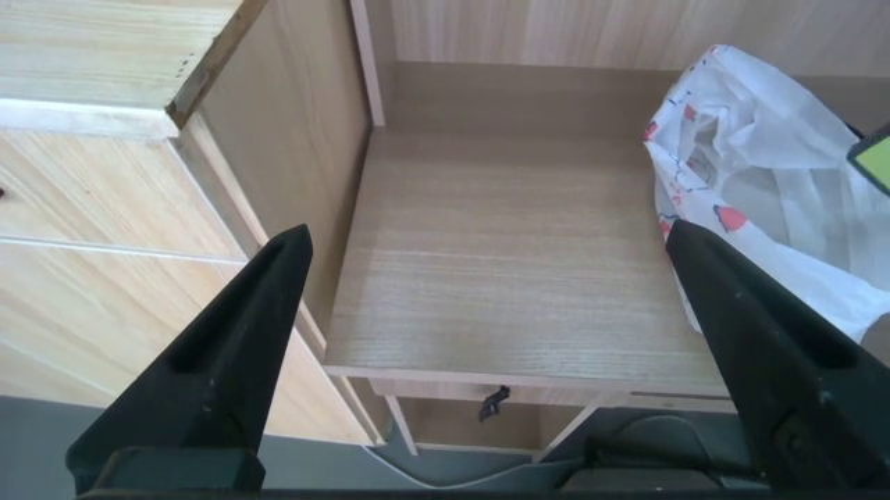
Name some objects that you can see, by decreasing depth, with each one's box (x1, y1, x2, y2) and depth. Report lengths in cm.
1. white plastic bag: [645, 46, 890, 342]; 54.4 cm
2. light wooden cabinet: [325, 0, 890, 460]; 47.7 cm
3. light wooden cabinet: [0, 0, 389, 444]; 26.4 cm

